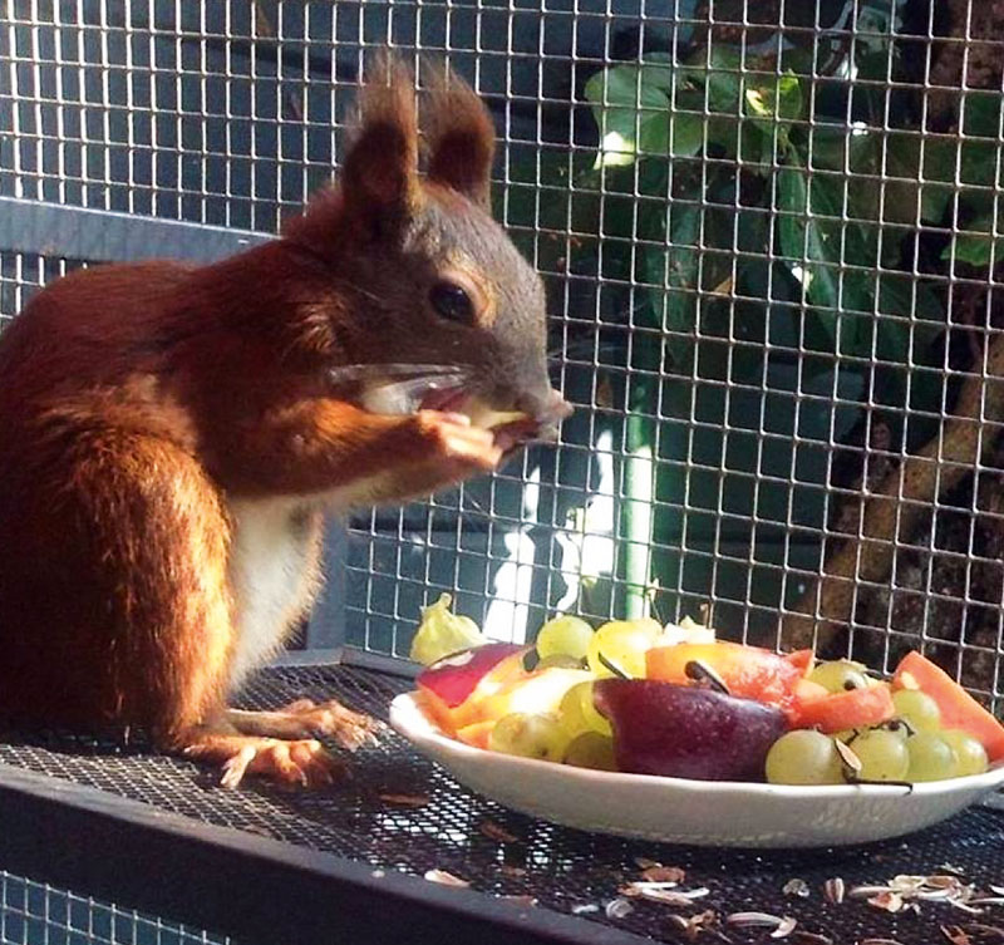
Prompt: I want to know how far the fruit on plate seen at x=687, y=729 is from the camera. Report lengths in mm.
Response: about 727 millimetres

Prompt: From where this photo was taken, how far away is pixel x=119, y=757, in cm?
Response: about 81.6 centimetres

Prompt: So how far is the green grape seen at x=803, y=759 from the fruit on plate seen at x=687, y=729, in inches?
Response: about 1.1 inches

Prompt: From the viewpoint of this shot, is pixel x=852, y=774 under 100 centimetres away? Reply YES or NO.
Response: YES

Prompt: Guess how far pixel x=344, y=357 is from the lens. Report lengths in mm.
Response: about 851 millimetres

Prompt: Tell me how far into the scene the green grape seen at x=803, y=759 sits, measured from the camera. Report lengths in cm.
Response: about 72.3 centimetres

